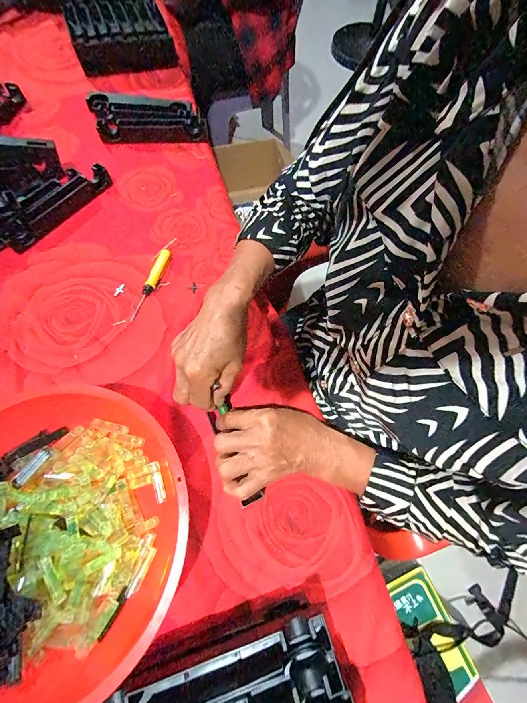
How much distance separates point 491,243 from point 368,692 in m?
0.375

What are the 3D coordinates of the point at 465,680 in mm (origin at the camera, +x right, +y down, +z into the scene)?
(408, 664, 602)

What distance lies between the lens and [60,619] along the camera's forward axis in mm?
258

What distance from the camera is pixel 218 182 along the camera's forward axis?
0.532m

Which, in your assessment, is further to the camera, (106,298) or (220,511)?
(106,298)

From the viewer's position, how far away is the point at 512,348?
161mm

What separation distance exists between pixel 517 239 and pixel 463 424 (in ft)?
0.392

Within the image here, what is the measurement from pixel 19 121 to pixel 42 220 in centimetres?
29.6

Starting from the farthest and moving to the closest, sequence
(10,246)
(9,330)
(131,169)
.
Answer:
(131,169) > (10,246) > (9,330)

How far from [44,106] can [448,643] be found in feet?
4.569

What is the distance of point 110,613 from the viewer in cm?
26.4

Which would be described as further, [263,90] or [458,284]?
[263,90]

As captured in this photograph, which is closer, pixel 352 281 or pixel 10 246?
pixel 352 281

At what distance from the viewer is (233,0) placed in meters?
0.775

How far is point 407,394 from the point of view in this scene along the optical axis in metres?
0.228

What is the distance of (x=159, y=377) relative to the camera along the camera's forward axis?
1.215 ft

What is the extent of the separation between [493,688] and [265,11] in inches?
70.43

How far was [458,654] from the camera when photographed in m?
0.625

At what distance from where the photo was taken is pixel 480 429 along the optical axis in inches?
7.77

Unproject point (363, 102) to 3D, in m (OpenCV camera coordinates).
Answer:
(0.082, -0.205, 0.245)

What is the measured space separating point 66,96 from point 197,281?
1.878 ft

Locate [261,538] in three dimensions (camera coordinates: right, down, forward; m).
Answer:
(-0.002, 0.196, 0.313)

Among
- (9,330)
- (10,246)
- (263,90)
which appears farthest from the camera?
(263,90)
